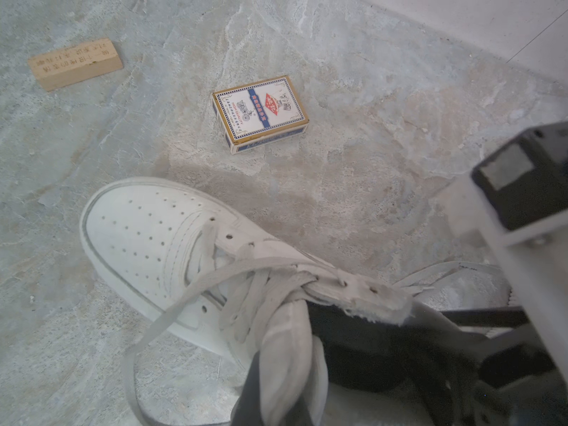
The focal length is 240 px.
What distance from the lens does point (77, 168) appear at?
0.668ft

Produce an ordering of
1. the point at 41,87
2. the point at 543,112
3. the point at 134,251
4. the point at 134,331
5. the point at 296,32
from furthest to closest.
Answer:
the point at 543,112 → the point at 296,32 → the point at 41,87 → the point at 134,331 → the point at 134,251

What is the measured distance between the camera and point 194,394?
6.89 inches

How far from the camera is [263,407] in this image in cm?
6.2

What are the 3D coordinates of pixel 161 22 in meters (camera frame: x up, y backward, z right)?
(0.199, -0.268, -0.138)

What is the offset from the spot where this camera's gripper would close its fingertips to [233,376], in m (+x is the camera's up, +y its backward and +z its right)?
(-0.069, -0.092, -0.036)

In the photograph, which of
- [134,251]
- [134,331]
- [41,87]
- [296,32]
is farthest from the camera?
[296,32]

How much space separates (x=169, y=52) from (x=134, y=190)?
0.550 feet

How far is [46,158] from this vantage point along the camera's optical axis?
20.0 centimetres

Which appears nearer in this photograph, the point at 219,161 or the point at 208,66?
the point at 219,161

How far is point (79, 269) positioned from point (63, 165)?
0.294 ft

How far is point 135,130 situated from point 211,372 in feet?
0.71

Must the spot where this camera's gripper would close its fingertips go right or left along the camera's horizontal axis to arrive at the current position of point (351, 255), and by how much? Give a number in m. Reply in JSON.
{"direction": "right", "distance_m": 0.073}

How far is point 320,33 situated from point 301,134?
0.14 metres

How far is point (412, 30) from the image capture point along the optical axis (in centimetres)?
34.9

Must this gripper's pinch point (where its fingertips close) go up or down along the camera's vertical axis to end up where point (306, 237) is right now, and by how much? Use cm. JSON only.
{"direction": "up", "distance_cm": 3.1}

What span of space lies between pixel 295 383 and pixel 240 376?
0.470 ft

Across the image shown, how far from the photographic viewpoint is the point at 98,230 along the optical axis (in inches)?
6.73

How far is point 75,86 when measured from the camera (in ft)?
0.74

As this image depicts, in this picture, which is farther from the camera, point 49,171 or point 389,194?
point 389,194

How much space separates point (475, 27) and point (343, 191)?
1.128 feet

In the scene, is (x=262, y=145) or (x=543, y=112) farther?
(x=543, y=112)

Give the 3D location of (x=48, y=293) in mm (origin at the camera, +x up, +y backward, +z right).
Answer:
(-58, -172, -183)

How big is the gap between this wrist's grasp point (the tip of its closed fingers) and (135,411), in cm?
14.6

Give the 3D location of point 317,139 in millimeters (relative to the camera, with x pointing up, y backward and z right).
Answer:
(75, -270, 36)

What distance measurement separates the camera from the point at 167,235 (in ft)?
0.47

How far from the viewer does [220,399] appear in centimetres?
17.8
